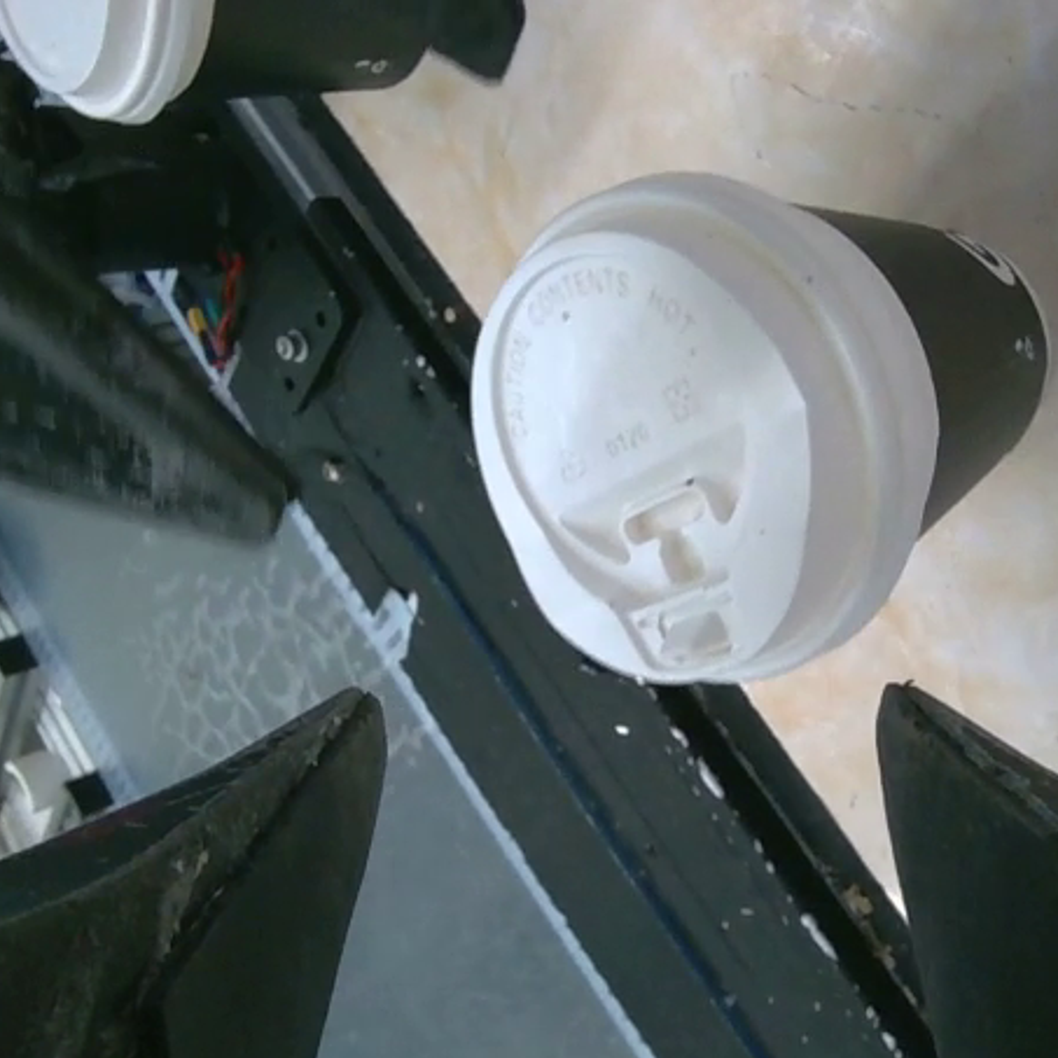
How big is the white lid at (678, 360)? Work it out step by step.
Actual size: about 8.3 cm
Opposite edges: (606, 192), (807, 660)
Size in the image = sqrt((807 - 606)^2 + (660 - 192)^2) = 509 px
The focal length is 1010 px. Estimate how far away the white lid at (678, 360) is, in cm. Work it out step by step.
Depth = focal length * actual size / size in the image = 1010 * 8.3 / 509 = 16.5 cm
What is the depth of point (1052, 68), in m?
0.23
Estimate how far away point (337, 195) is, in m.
0.40
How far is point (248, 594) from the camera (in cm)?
51.1
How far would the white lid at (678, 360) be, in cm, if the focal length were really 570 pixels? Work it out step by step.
Depth = focal length * actual size / size in the image = 570 * 8.3 / 509 = 9.3 cm
